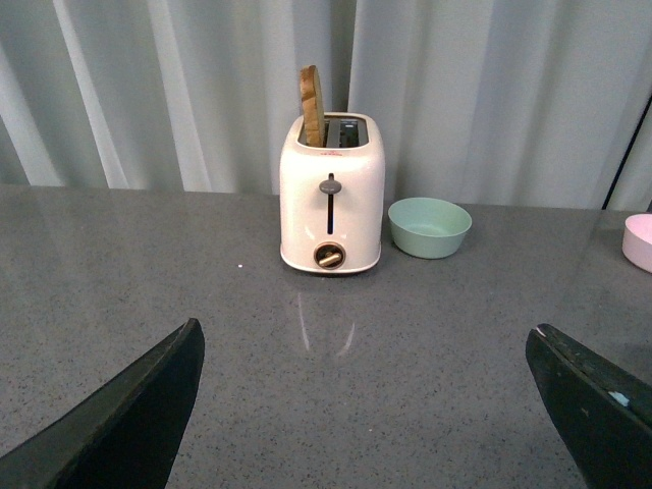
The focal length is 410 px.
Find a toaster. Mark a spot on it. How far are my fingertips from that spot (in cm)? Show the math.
Where the fingertips would meet: at (361, 335), depth ~ 10.2 cm
Toaster: at (331, 188), depth ~ 43.5 cm
Ahead = object depth - fingertip depth = 43.5 - 10.2 = 33.3 cm
Right of the fingertips ~ -0.3 cm
Down from the fingertips ~ -8.7 cm
Distance = sqrt(ahead**2 + right**2 + down**2) = sqrt(33.3**2 + (-0.3)**2 + (-8.7)**2) = 34.4 cm
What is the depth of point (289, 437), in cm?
34.1
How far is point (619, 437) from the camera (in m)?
0.072
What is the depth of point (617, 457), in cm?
7.3
